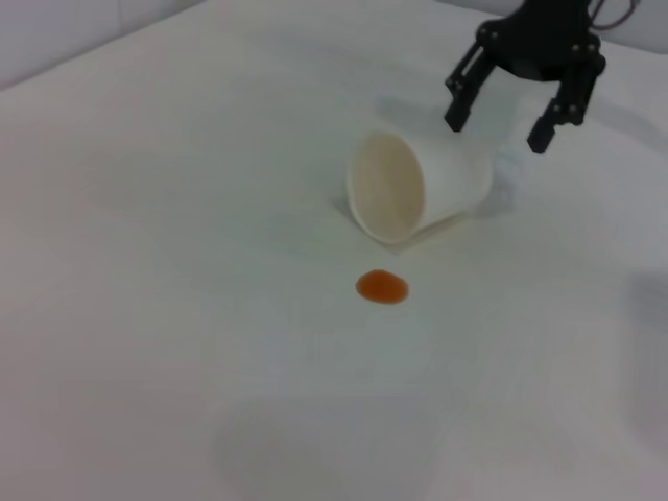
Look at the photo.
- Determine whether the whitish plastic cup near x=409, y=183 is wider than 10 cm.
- No
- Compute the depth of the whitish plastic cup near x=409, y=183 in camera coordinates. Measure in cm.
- I'd estimate 41.7 cm.
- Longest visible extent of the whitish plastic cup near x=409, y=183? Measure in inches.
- I'd put the whitish plastic cup near x=409, y=183 at 3.8 in.
